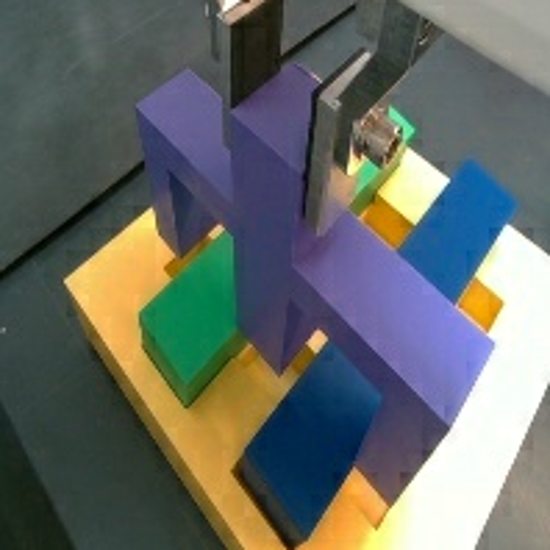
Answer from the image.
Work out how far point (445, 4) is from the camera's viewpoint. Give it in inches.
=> Point (445, 4) appears at a camera distance of 2.6 in.
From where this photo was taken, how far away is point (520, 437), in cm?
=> From the lens, point (520, 437) is about 22.9 cm away.
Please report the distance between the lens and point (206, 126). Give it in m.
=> Point (206, 126) sits 0.186 m from the camera.
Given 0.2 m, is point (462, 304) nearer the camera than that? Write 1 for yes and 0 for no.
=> 0
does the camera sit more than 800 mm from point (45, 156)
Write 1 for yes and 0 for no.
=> 0
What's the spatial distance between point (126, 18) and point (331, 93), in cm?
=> The distance separating point (126, 18) and point (331, 93) is roughly 30.2 cm.
